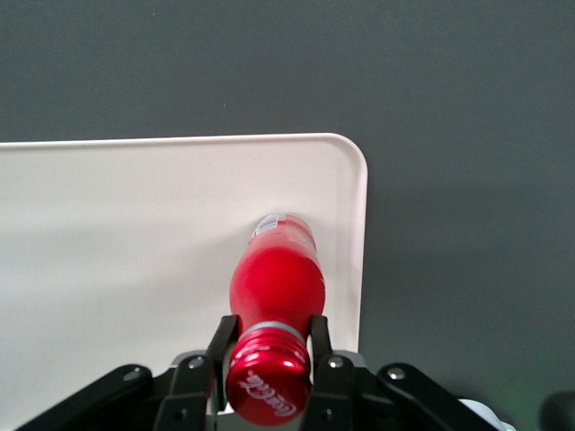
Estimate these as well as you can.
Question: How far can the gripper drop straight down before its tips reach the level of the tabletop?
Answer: 153mm

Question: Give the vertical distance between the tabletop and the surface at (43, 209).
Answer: 0mm

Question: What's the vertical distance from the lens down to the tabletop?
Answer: 283mm

